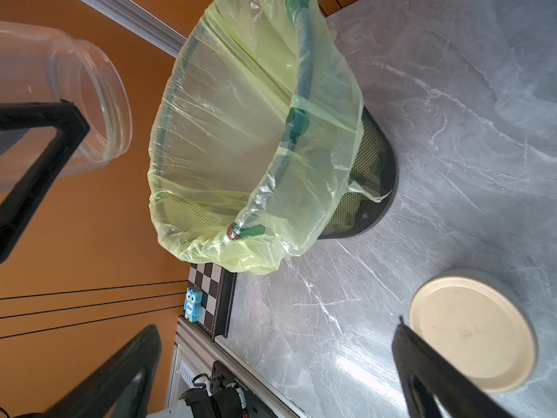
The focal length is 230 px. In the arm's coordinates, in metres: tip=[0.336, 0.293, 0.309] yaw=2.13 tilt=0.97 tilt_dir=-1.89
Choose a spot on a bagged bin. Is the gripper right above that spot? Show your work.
Bagged bin: pixel (256, 134)
Where the gripper would land: (431, 285)
Gap right in the image ≈ -0.167 m
Gap up in the image ≈ 0.197 m
Image right, in the arm's axes = (cos(yaw), sin(yaw)) = (cos(2.13), sin(2.13)) = (-0.531, 0.848)
Image up, in the arm's axes = (-sin(yaw), cos(yaw)) = (-0.848, -0.531)
Move = gap right × image right + gap up × image up = -0.167 × (-0.531, 0.848) + 0.197 × (-0.848, -0.531) = (-0.078, -0.246) m
Goal = tip + move = (0.336, 0.293) + (-0.078, -0.246) = (0.258, 0.047) m
Length of the move = √((-0.078)² + (-0.246)²) = 0.258 m
Lined up (within 0.02 m)? 0.258 ≥ 0.02, so no
